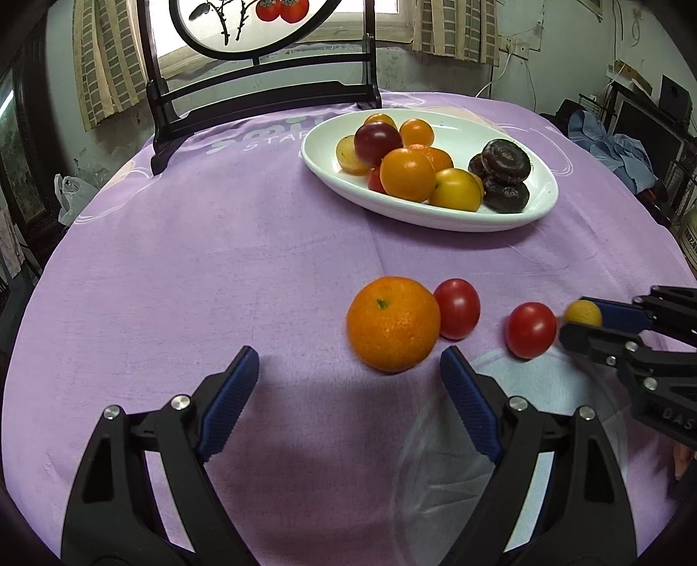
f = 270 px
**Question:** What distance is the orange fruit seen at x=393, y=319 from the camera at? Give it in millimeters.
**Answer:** I'd say 106 mm.

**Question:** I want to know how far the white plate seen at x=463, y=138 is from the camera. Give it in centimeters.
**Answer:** About 28.7 cm.

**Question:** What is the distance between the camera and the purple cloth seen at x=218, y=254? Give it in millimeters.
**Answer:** That's 179 mm.

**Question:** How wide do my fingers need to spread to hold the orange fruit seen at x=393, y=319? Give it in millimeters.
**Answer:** 41 mm, roughly.

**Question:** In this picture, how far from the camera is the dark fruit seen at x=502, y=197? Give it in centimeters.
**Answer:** It's 18.0 cm away.

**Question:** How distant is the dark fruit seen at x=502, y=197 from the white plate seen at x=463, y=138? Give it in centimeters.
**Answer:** I get 15.8 cm.

